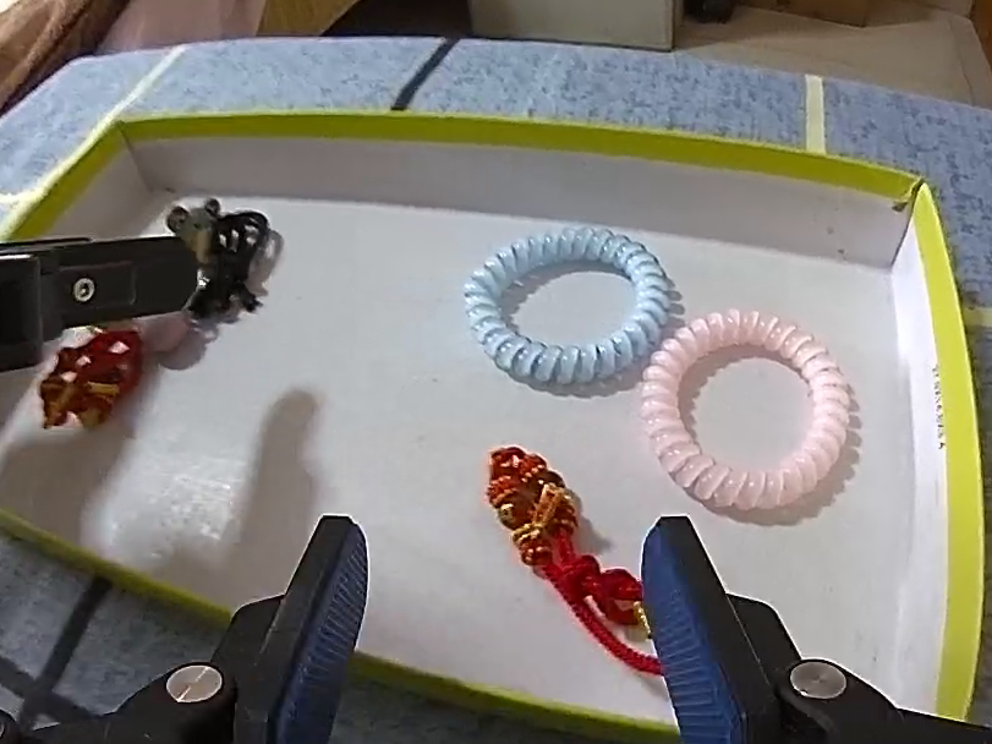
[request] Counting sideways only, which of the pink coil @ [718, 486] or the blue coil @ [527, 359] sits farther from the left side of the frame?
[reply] the pink coil
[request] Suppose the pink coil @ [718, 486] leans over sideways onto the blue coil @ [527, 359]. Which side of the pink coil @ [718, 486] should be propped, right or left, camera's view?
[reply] left
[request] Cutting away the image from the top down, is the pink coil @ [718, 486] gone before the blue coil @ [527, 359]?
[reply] no
